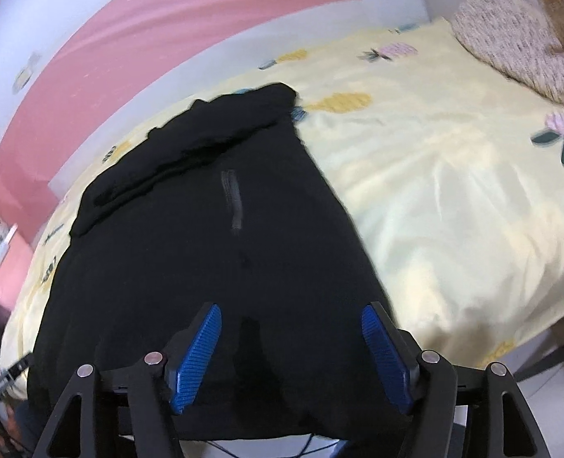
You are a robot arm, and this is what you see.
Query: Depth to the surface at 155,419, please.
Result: approximately 4.4 cm
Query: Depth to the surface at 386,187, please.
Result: approximately 23.0 cm
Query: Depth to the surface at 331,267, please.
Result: approximately 17.6 cm
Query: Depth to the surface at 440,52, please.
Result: approximately 48.7 cm
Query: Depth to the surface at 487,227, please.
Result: approximately 15.9 cm
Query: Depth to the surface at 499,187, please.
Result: approximately 17.5 cm
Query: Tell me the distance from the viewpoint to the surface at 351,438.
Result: approximately 10.1 cm
